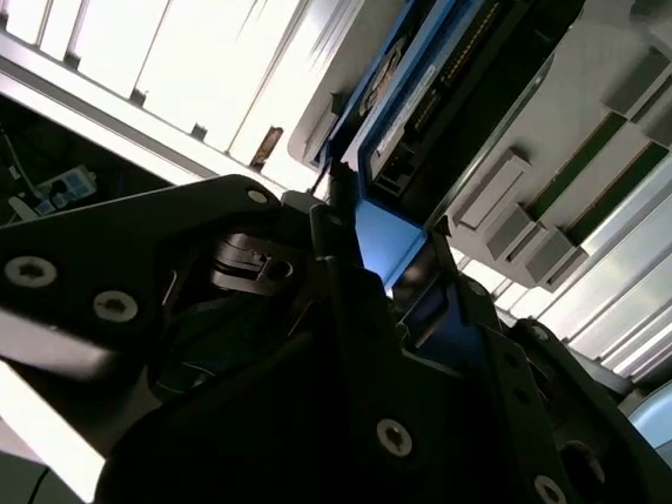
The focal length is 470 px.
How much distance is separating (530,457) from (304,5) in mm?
249

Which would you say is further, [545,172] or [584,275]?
[584,275]

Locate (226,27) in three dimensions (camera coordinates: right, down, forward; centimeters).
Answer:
(-6.1, -12.5, 25.7)

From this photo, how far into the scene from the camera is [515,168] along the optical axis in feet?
0.92

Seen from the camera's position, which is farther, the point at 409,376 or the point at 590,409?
the point at 590,409

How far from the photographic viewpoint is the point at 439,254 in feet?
0.43

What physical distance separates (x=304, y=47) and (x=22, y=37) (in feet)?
0.52

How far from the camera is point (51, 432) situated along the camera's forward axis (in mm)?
62

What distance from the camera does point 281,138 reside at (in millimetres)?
291

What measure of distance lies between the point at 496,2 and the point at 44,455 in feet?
0.44

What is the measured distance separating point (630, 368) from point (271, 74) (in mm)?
368

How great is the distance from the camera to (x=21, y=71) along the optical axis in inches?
10.67

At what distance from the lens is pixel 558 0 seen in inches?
4.49

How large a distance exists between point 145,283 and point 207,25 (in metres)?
0.23

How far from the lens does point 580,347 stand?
14.72 inches

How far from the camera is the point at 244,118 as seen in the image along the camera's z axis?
284 millimetres

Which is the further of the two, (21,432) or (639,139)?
(639,139)

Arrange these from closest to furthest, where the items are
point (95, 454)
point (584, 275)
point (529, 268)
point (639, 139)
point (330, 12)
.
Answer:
point (95, 454) < point (330, 12) < point (639, 139) < point (529, 268) < point (584, 275)

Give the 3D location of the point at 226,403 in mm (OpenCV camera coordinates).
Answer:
(-16, 22, 67)

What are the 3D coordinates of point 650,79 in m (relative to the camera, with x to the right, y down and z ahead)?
(0.169, -0.093, 0.242)

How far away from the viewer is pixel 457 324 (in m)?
0.11

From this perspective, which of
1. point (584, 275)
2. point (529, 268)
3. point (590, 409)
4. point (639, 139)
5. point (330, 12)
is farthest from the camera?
point (584, 275)

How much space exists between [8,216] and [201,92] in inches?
48.34
